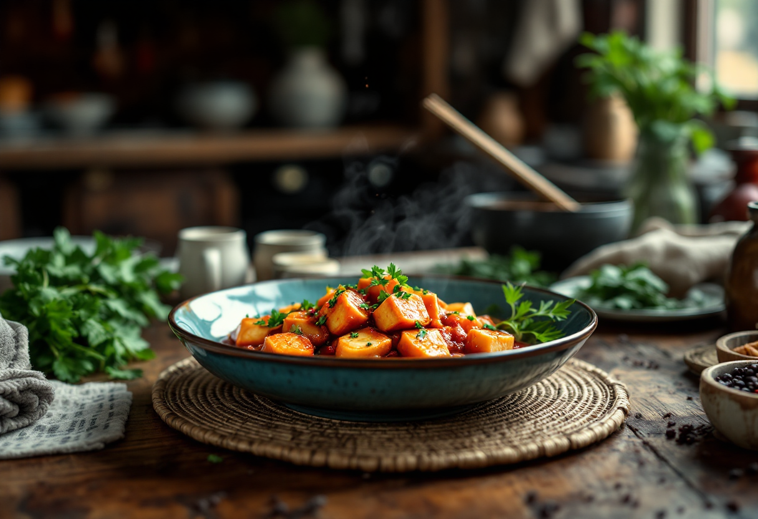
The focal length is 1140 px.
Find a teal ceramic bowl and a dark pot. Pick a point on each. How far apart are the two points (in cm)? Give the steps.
Teal ceramic bowl: at (371, 376), depth ≈ 82.5 cm
Dark pot: at (545, 226), depth ≈ 128.9 cm
Gap across the image ≈ 22.9 cm
Depth gap = 128.9 - 82.5 = 46.4 cm
Total distance = √(gap across the image² + depth gap²) = √(22.9² + 46.4²) = 51.7 cm
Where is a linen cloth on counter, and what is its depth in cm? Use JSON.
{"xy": [671, 252], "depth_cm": 121.0}
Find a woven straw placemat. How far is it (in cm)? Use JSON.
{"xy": [399, 445], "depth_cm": 84.9}
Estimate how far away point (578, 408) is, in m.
0.909
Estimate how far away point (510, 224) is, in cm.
130.0
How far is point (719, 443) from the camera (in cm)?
87.2
